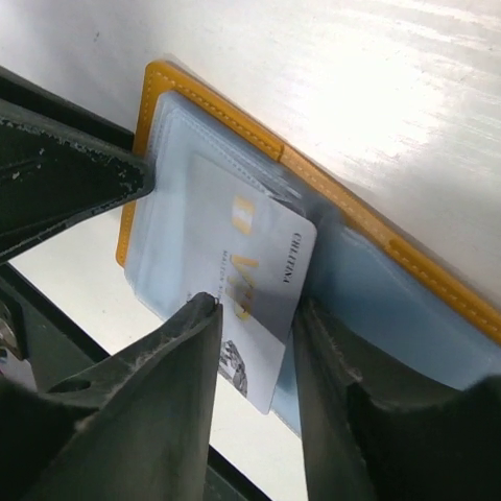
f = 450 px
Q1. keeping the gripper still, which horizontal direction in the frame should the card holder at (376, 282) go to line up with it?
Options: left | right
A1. left

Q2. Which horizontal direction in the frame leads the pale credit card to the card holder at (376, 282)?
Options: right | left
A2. right

